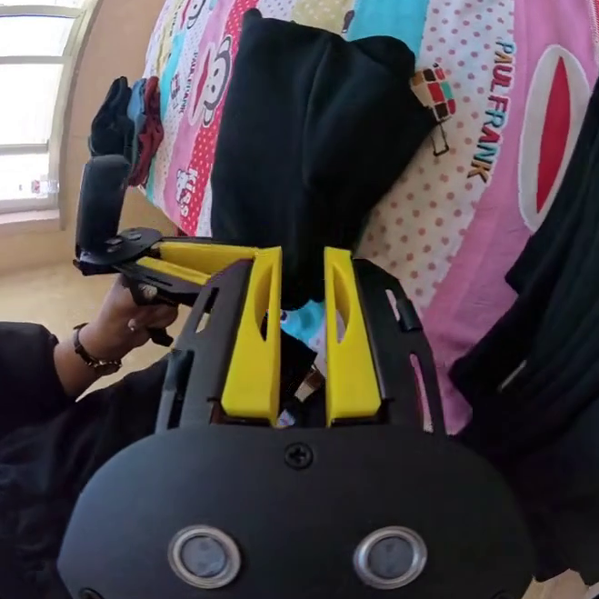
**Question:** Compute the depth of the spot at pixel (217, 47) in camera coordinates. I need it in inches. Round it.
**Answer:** about 15 in

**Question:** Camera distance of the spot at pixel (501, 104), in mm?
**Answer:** about 163 mm

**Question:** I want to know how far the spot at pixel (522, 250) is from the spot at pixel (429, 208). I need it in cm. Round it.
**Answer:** about 11 cm

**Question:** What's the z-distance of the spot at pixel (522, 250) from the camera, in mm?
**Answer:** about 196 mm

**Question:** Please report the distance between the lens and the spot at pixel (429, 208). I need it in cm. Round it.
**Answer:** about 25 cm

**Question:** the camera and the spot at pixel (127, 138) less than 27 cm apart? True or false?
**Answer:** false

